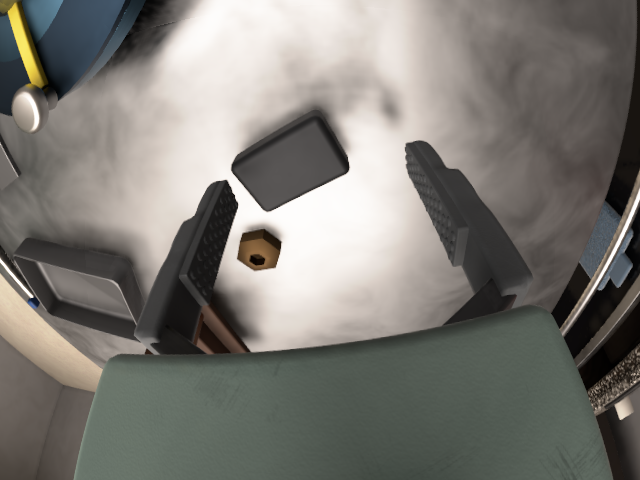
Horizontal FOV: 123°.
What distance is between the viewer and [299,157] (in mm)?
143

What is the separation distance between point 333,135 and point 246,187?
5.3cm

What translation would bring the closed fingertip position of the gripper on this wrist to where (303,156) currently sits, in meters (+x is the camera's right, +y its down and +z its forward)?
(-0.007, -0.011, 0.011)

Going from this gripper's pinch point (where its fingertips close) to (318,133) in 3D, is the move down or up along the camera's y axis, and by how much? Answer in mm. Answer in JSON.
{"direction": "up", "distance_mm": 20}

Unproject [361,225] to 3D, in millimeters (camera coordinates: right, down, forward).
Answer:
(27, -9, 194)

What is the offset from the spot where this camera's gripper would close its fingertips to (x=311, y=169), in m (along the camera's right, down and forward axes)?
(-0.003, -0.006, 0.016)

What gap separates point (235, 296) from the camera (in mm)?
242

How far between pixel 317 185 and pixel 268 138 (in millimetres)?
35

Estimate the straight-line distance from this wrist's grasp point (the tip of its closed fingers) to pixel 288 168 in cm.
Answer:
2.2

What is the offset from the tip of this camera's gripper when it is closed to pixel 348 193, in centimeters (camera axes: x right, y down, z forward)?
(1.8, 0.2, 4.6)

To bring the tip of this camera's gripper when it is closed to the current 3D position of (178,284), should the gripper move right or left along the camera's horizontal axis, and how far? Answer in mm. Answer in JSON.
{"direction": "left", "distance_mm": 43}

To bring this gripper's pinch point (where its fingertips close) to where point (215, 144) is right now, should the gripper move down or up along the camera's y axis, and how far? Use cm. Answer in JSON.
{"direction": "up", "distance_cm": 2.4}

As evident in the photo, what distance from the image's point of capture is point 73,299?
0.253 m

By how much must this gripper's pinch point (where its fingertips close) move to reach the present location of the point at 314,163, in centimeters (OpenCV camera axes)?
(-0.1, -0.8, 1.4)

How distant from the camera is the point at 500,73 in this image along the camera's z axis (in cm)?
12.5

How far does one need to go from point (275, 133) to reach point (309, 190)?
0.114ft

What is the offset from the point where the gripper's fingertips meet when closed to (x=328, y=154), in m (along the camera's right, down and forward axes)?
(0.005, -0.012, 0.011)

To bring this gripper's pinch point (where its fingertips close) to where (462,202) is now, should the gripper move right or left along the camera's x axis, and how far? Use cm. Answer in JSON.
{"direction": "right", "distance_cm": 4.4}

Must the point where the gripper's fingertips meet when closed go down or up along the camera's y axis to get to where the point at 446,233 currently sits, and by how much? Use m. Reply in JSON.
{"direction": "down", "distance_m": 0.028}

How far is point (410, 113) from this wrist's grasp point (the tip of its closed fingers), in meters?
0.063
